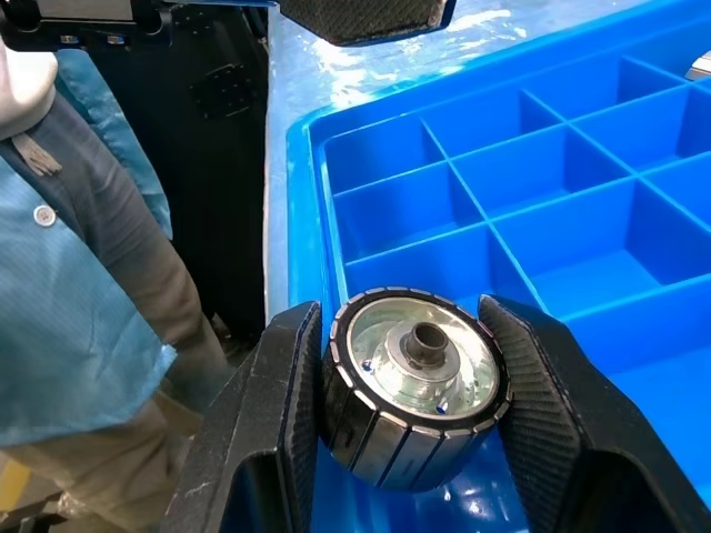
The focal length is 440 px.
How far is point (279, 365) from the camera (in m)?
0.072
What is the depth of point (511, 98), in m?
0.222
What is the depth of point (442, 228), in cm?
20.5
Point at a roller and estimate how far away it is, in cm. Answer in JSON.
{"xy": [418, 383], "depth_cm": 7.5}
